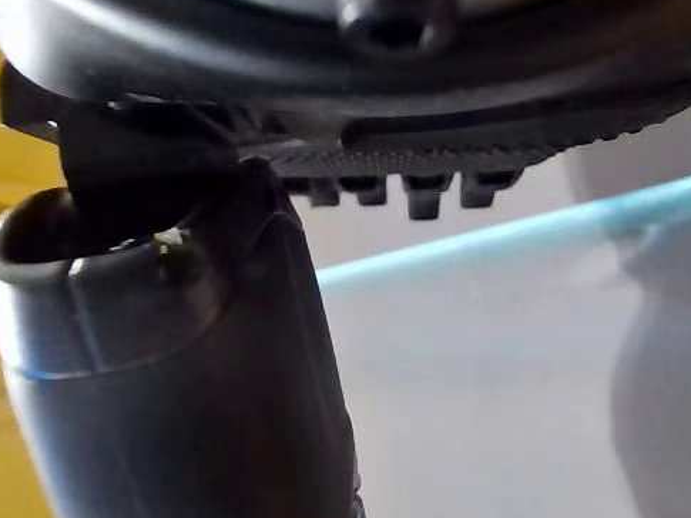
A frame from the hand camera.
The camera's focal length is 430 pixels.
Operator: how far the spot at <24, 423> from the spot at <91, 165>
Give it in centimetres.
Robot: 4 centimetres.
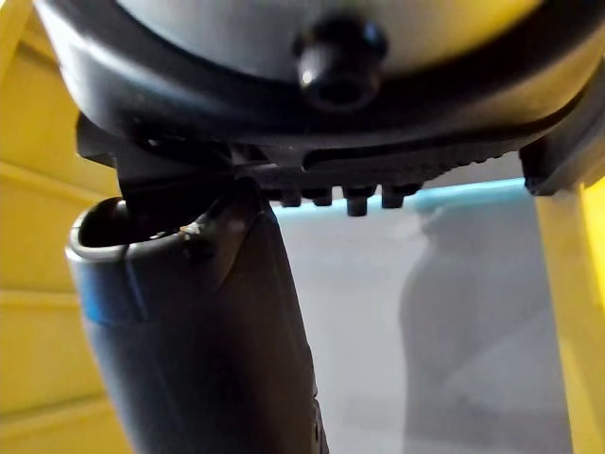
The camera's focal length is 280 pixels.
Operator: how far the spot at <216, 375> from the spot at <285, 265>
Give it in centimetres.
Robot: 3 centimetres.
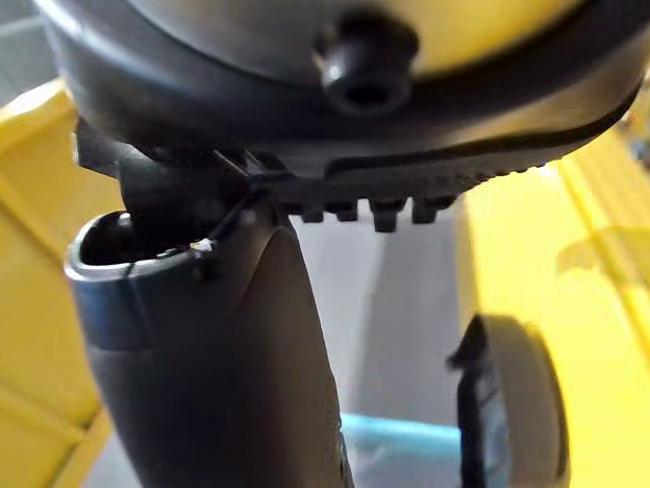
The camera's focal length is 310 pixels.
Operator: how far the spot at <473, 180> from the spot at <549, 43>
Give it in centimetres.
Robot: 3 centimetres.
